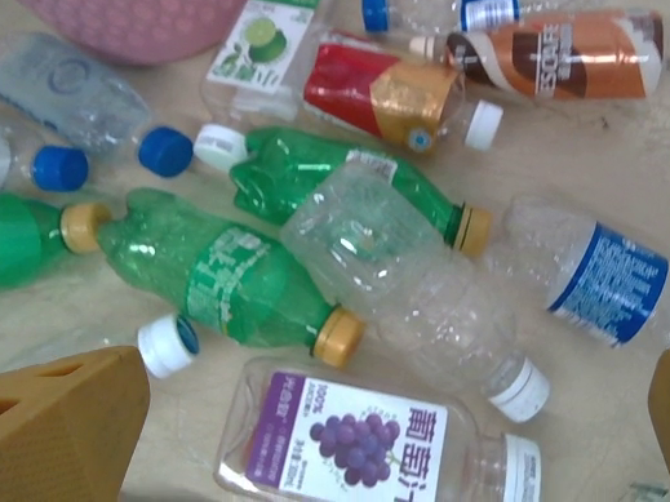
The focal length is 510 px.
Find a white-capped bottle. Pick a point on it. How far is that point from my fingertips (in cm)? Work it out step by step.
Where the fingertips would meet: at (398, 372), depth: about 9.4 cm
White-capped bottle: at (367, 247), depth: about 24.7 cm
Forward = object depth - fingertip depth = 24.7 - 9.4 = 15.3 cm
Right of the fingertips: about -1.4 cm
Down from the fingertips: about -0.6 cm
Distance = sqrt(forward^2 + right^2 + down^2) = sqrt(15.3^2 + (-1.4)^2 + (-0.6)^2) = 15.4 cm
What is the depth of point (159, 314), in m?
0.32
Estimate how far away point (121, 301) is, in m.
0.33
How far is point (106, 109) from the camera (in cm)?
33.0
